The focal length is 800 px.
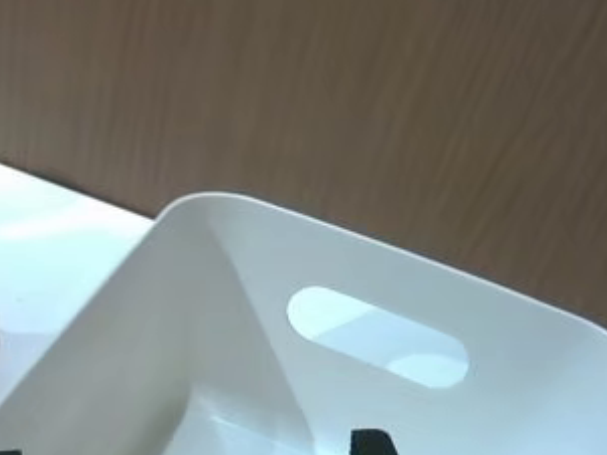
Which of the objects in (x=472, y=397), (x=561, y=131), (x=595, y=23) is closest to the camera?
(x=472, y=397)

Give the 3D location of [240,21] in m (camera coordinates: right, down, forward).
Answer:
(-0.035, -0.113, 0.434)

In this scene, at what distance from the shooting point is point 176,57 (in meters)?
0.453

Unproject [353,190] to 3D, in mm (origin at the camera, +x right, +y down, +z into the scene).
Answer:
(27, -22, 471)

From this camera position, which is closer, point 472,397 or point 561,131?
point 472,397

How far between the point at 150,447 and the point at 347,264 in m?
0.125

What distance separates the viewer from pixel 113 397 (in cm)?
31.5

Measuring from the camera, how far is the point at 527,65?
413 millimetres

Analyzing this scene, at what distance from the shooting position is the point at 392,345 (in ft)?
1.156

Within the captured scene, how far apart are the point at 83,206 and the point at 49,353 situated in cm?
28.0

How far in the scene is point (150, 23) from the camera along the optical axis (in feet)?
1.464

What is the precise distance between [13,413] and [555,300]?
33.7 centimetres

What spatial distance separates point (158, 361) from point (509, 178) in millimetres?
214

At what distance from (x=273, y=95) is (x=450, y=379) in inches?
7.40

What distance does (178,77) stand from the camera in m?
0.460

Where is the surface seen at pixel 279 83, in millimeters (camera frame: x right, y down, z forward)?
(-15, -81, 448)

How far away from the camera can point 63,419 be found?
26.7 centimetres

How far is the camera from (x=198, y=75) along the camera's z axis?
45.6 cm

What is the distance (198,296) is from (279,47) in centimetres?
15.7

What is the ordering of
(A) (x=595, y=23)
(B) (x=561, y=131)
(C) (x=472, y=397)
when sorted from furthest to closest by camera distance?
(B) (x=561, y=131) > (A) (x=595, y=23) > (C) (x=472, y=397)

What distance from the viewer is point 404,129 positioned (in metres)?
0.445

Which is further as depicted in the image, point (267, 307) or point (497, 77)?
point (497, 77)
